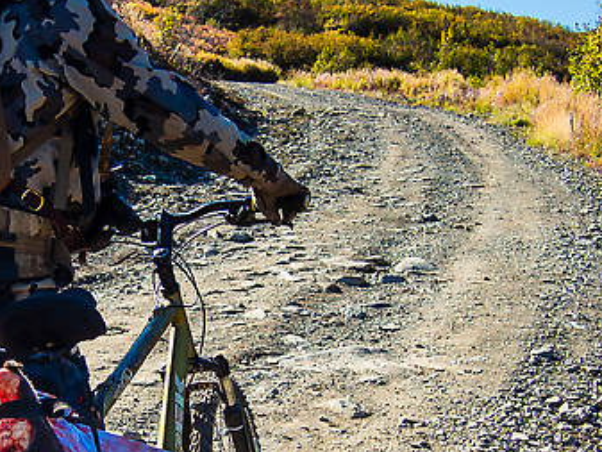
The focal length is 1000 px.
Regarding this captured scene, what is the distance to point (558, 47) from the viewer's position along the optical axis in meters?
40.5

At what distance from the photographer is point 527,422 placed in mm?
5490

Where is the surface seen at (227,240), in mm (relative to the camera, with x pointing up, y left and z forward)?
(-140, 710, 9666)

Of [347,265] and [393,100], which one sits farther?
[393,100]

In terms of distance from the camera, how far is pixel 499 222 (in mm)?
10826

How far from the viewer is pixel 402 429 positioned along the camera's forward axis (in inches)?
208

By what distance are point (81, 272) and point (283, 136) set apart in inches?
297

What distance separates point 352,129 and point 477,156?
2.26 m

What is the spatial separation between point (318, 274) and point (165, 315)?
5199mm

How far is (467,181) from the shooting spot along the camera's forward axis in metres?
13.2

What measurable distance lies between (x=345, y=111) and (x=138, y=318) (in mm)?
12591

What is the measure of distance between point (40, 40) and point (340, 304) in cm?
533

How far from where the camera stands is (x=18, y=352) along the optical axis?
2.27 meters

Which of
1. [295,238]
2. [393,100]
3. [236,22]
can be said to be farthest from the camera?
[236,22]

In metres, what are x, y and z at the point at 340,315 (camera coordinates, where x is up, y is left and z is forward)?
(-0.65, -0.28, 7.27)

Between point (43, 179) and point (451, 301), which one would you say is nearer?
point (43, 179)

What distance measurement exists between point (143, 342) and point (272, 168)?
655mm

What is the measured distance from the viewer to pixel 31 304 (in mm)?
2266

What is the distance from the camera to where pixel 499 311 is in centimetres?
758

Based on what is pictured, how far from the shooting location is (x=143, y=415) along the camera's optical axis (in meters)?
5.17

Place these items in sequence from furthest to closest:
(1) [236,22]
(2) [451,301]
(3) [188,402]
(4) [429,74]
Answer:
(1) [236,22], (4) [429,74], (2) [451,301], (3) [188,402]

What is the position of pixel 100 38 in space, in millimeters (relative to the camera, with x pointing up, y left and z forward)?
(446, 478, 2399)

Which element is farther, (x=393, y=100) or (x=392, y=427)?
(x=393, y=100)
